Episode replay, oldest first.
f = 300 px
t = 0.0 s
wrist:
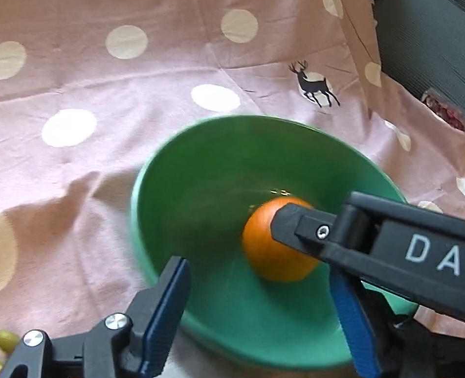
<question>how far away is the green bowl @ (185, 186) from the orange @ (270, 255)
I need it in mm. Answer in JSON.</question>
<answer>{"answer_mm": 85}</answer>
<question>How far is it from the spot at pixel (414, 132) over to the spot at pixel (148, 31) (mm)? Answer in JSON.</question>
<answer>{"answer_mm": 528}</answer>
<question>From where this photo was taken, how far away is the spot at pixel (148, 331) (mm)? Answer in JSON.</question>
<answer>{"answer_mm": 76}</answer>
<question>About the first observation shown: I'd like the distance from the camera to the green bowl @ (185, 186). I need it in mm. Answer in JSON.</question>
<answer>{"answer_mm": 229}</answer>
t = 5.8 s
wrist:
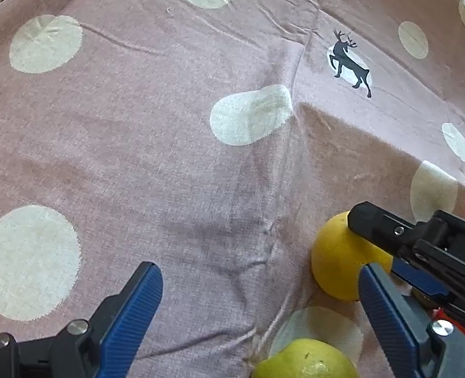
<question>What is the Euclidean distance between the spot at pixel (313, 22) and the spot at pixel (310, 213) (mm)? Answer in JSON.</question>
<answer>{"answer_mm": 267}</answer>
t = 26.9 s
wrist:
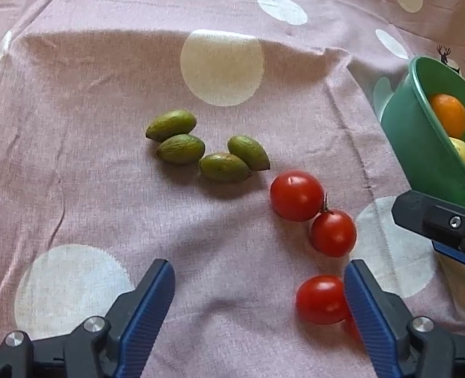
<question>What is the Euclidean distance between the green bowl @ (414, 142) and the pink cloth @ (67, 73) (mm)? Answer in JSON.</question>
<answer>{"answer_mm": 253}</answer>
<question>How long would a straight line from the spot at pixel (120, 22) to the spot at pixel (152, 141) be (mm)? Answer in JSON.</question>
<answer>{"answer_mm": 112}</answer>
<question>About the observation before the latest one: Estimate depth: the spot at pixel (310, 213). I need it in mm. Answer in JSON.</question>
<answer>{"answer_mm": 200}</answer>
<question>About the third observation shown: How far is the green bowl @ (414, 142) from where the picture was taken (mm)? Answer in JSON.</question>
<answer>{"answer_mm": 193}</answer>
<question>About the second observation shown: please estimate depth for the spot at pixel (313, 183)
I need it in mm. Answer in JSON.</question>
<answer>{"answer_mm": 210}</answer>
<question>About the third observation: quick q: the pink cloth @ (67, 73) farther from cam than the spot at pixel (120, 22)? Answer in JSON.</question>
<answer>{"answer": false}</answer>
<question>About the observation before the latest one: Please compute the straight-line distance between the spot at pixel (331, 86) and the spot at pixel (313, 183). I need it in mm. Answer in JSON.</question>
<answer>{"answer_mm": 131}</answer>
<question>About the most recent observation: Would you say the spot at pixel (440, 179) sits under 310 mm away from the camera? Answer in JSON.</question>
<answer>{"answer": true}</answer>
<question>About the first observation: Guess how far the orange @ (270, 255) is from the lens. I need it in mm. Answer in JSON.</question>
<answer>{"answer_mm": 190}</answer>
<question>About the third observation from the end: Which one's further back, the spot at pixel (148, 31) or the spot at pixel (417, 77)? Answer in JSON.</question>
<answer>{"answer": "spot at pixel (417, 77)"}</answer>
